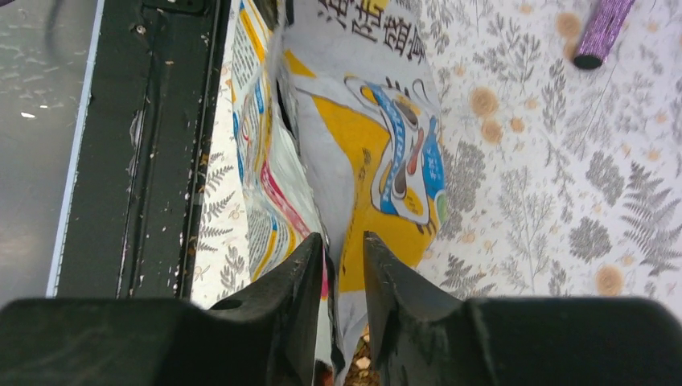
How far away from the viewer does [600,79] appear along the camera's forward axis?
488 mm

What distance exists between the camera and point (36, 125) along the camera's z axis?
1.239ft

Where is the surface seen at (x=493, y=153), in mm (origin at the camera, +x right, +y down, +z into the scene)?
(195, -56, 453)

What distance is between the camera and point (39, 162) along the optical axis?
0.374 metres

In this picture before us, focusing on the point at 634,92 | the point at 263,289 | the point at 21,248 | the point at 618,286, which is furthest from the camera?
the point at 634,92

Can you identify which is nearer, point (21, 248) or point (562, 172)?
point (21, 248)

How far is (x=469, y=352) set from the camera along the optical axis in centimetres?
3.7

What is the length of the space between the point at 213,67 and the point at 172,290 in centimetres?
26.4

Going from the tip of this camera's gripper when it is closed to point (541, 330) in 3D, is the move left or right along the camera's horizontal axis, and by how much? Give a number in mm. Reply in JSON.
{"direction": "right", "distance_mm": 19}

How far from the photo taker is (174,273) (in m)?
0.383

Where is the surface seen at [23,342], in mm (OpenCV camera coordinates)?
(-29, 13, 31)

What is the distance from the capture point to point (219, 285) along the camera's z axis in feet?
1.276

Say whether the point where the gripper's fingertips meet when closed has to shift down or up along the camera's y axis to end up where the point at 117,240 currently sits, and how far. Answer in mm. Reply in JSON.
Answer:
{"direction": "down", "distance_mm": 30}

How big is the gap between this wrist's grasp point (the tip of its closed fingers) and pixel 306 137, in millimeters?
49

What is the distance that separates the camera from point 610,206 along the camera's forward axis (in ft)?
1.535

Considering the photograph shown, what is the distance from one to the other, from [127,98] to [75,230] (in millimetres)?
156

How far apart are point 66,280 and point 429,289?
16.80 inches

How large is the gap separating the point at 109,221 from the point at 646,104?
718 mm

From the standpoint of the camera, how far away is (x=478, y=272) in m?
0.432

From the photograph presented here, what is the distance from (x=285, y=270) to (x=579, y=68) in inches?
21.93

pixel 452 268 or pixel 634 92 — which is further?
pixel 634 92

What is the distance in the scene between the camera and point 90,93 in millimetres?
389

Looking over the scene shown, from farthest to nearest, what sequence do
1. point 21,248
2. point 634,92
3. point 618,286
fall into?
point 634,92 > point 618,286 > point 21,248

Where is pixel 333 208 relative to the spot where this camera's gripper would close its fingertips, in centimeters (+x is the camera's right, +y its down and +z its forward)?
(-0.4, -1.3, 0.6)

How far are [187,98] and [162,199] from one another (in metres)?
0.121

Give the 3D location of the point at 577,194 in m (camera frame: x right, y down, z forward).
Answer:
(0.313, -0.004, 0.463)

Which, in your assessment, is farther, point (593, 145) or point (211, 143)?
point (593, 145)
